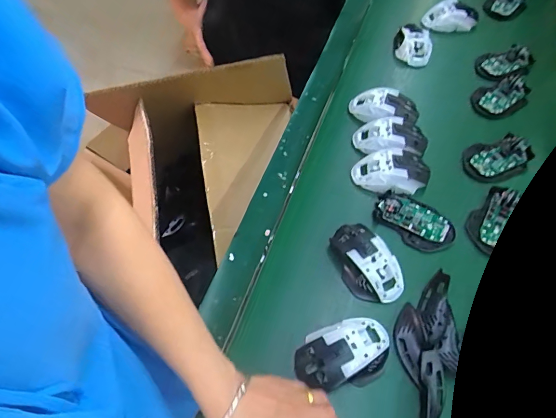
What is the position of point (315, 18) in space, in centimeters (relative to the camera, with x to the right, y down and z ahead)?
(9.8, -49.8, 100.7)

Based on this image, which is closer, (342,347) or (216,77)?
(342,347)

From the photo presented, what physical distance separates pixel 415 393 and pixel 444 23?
27.39 inches

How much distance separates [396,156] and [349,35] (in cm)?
30.8

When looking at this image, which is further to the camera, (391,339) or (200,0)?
(200,0)

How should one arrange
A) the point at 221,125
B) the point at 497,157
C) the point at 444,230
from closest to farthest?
the point at 444,230 < the point at 497,157 < the point at 221,125

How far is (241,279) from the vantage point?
0.52m

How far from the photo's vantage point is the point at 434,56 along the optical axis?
0.81m

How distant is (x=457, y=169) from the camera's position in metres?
0.63

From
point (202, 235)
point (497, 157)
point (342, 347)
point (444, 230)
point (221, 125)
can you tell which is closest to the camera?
point (342, 347)

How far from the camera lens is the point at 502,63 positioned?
73.4 centimetres

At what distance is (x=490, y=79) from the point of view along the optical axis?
0.70 metres

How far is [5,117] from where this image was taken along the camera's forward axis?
0.553ft

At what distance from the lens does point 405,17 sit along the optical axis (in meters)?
0.96

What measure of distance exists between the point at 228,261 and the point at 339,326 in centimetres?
17.5

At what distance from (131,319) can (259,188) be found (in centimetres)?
31.3

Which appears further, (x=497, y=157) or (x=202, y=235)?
(x=202, y=235)

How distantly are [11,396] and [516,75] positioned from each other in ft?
2.74

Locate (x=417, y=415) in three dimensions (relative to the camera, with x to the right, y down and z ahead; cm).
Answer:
(15.6, 23.1, 43.1)

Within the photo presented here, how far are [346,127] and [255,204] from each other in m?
0.21

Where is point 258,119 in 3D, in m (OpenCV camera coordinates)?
(-0.037, -0.166, 0.720)

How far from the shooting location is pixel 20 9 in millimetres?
181

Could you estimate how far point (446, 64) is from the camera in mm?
804
